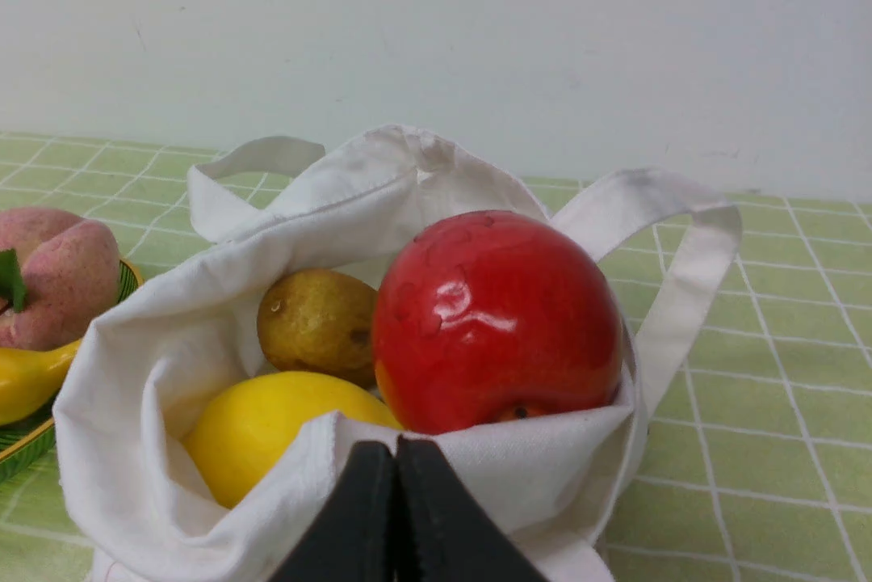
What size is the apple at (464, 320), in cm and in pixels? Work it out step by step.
True span ≈ 7.9 cm
Edges: (372, 336), (612, 296)
Span in the image = √((612 − 372)² + (336 − 296)²) = 243 px
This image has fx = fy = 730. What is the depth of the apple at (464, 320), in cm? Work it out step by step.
Distance = focal length × true span / span in the image = 730 × 7.9 / 243 = 23.7 cm
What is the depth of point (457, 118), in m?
0.577
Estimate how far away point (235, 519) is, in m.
0.201
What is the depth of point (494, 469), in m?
0.215
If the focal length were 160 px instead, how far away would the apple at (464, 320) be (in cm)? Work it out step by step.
Distance = focal length × true span / span in the image = 160 × 7.9 / 243 = 5.2 cm
